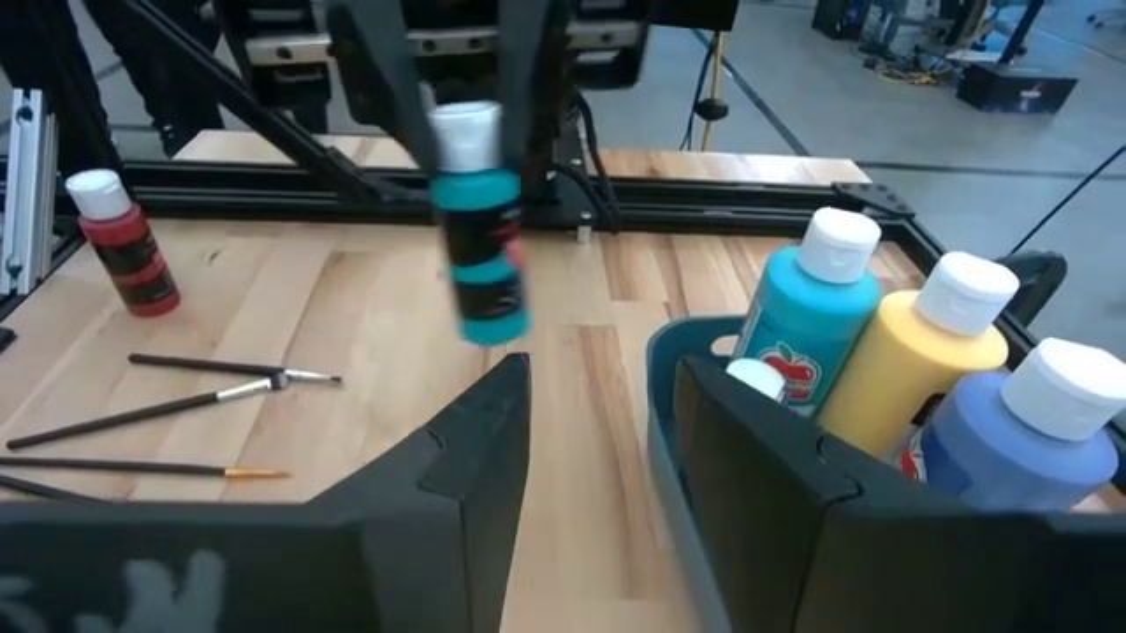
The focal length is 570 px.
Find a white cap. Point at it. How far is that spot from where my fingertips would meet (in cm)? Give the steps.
Where the fingertips would meet: pixel (614, 416), depth ~ 10.9 cm
White cap: pixel (1065, 387), depth ~ 17.4 cm
Forward = object depth - fingertip depth = 17.4 - 10.9 = 6.5 cm
Right of the fingertips ~ 14.6 cm
Down from the fingertips ~ 0.3 cm
Distance = sqrt(forward**2 + right**2 + down**2) = sqrt(6.5**2 + 14.6**2 + 0.3**2) = 16.0 cm
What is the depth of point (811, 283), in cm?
24.5
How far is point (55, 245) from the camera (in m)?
0.446
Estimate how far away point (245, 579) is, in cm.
3.5
